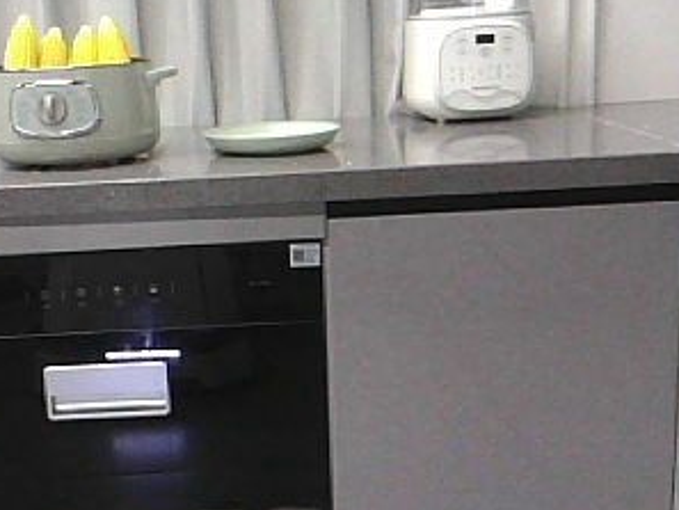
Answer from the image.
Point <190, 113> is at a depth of 201 cm.
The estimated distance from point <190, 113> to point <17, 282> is 67 cm.
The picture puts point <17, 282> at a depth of 143 cm.
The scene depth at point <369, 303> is 147 cm.
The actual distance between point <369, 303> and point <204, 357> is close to 23 cm.
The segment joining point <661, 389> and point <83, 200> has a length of 79 cm.
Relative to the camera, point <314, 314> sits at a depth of 147 cm.
